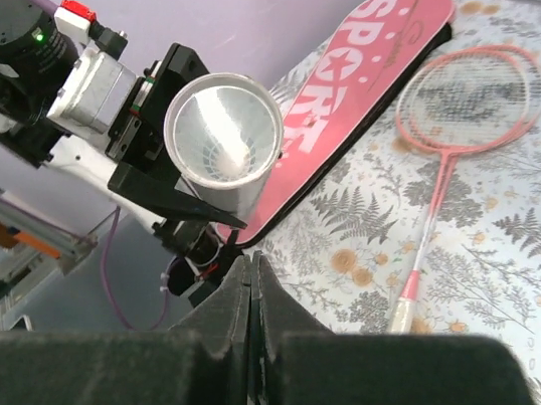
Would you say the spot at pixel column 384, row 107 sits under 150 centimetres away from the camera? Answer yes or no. Yes.
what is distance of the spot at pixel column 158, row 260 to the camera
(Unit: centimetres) Approximately 78.6 centimetres.
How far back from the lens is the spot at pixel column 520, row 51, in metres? Approximately 0.697 metres.
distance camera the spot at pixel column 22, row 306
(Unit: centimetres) Approximately 88.7 centimetres.
